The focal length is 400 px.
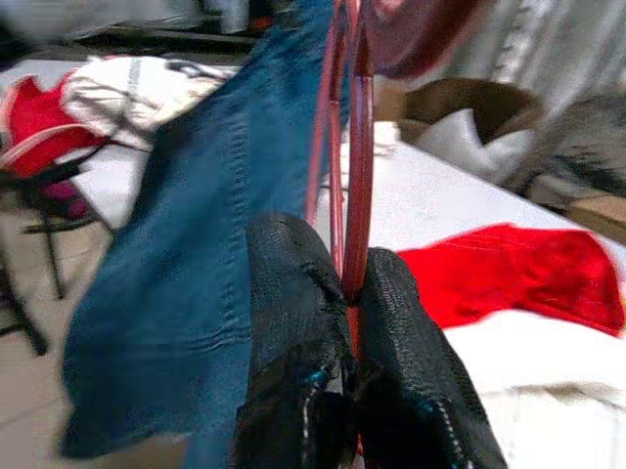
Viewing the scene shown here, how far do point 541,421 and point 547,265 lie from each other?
0.152 metres

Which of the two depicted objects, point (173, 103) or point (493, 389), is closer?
point (493, 389)

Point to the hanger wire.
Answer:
(357,147)

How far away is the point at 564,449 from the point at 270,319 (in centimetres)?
26.5

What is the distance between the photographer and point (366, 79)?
7.2 cm

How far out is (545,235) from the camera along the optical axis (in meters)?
0.366

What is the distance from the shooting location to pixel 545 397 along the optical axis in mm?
265

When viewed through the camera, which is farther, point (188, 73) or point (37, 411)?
point (37, 411)

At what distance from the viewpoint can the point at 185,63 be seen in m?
0.686

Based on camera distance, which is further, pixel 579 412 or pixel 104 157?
pixel 104 157

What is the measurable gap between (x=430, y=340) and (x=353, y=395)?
0.050 feet

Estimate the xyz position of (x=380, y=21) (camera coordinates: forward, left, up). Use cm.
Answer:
(6.7, -1.2, 3.6)

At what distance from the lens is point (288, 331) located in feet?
0.201

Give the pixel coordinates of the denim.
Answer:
[205, 245]

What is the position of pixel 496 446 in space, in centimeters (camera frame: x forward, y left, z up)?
(5.5, -2.6, -3.0)

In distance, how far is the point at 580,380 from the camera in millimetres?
268

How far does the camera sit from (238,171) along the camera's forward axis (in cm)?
31.9

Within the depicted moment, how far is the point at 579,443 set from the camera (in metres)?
0.244

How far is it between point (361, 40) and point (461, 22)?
0.058 feet
